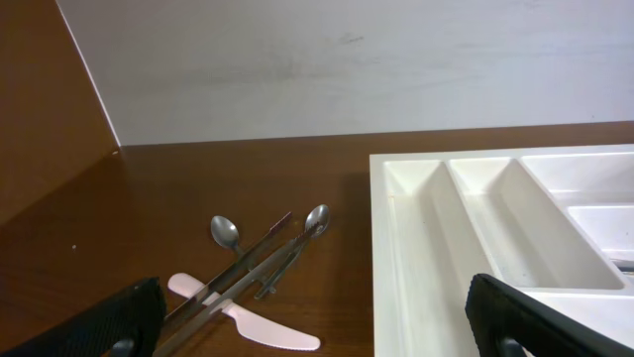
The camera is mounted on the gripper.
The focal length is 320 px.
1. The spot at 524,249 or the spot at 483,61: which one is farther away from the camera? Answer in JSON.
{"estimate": "spot at 483,61"}
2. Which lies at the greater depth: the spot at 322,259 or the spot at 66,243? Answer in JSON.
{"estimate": "spot at 66,243"}
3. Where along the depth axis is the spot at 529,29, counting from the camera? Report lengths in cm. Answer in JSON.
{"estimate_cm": 49.8}
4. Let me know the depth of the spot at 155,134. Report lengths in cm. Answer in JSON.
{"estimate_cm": 67.2}
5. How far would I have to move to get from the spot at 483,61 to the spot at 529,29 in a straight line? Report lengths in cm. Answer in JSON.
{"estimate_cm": 7.6}
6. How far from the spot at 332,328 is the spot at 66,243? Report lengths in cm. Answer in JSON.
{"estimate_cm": 37.3}
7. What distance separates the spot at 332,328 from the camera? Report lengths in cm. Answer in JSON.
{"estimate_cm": 26.8}
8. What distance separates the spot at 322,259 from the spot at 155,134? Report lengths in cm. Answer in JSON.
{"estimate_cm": 51.3}
